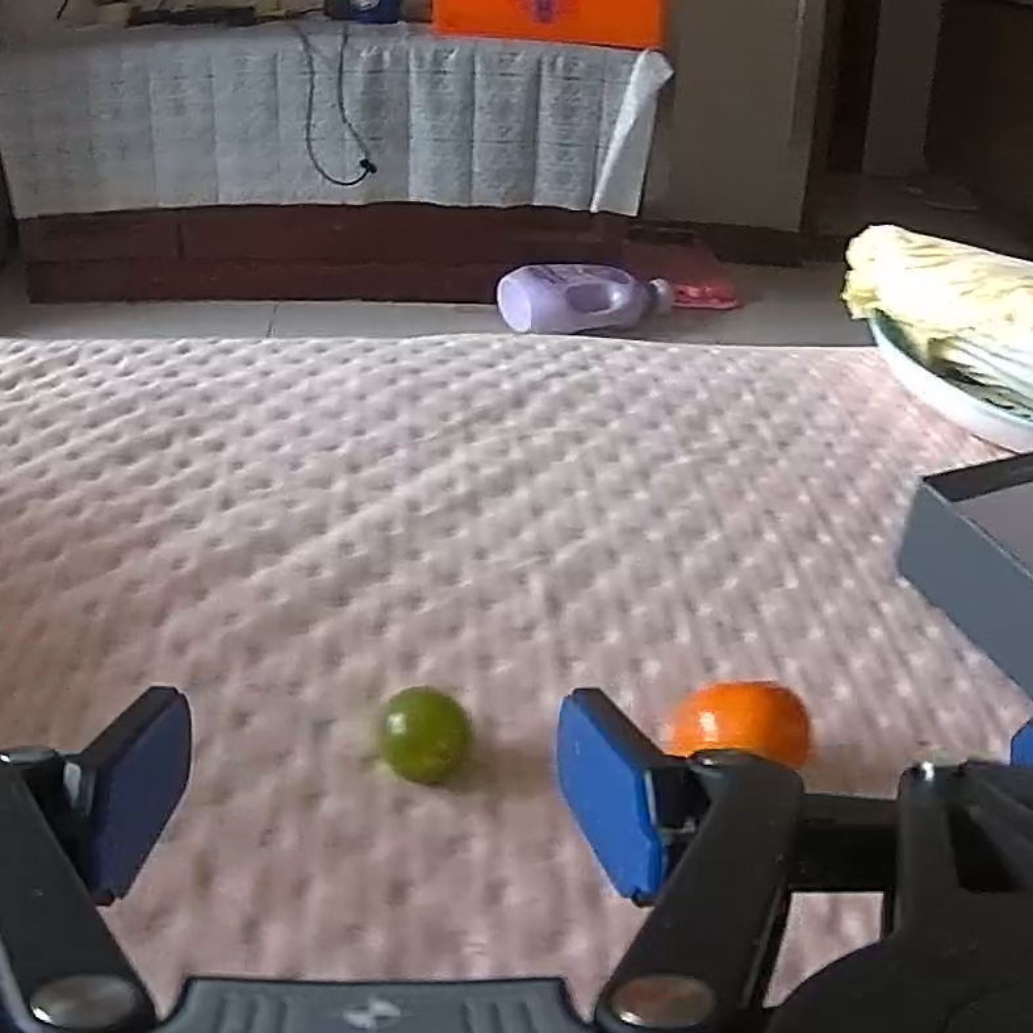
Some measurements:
In the image, which direction should the orange seen at (735, 718) be nudged to increase its distance from the green lime, right or left?
(A) left
(B) right

B

Along the camera's left-right direction, which way would the orange seen at (735, 718) have to move to get closer to the green lime: left or right?
(A) right
(B) left

B

